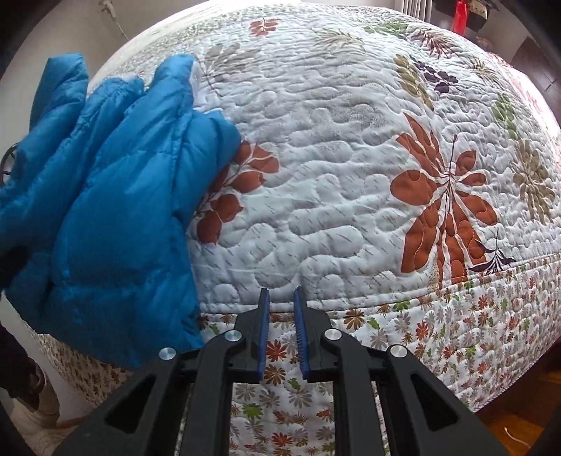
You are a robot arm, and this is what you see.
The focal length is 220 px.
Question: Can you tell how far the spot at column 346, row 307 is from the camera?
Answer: About 118 millimetres

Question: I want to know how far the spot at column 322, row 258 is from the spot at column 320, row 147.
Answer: About 78 millimetres

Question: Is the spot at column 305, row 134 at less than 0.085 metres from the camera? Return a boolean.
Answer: False

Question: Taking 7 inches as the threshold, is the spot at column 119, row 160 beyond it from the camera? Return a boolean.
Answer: False

